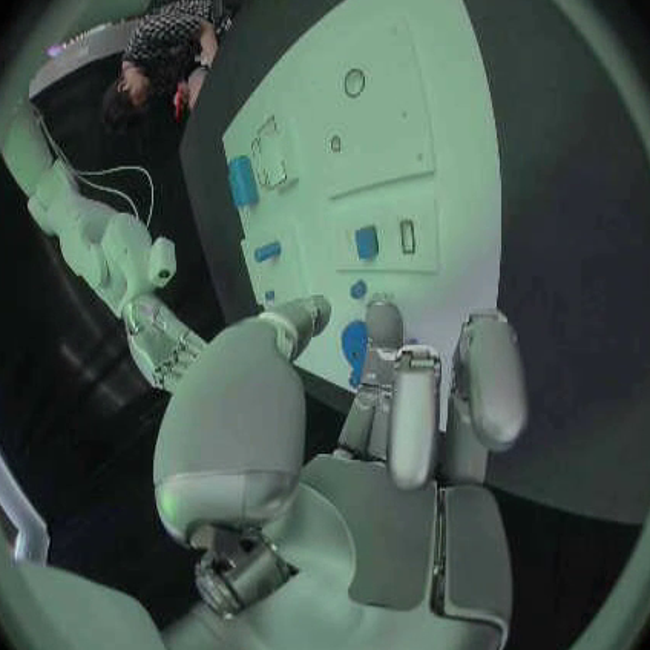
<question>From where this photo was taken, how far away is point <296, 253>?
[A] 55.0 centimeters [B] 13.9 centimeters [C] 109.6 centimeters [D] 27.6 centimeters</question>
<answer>D</answer>
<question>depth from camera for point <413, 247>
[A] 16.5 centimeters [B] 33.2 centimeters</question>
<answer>A</answer>
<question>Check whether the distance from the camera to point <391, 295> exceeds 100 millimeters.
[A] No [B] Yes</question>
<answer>B</answer>
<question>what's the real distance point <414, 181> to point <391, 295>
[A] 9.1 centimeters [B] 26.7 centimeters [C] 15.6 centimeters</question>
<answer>A</answer>
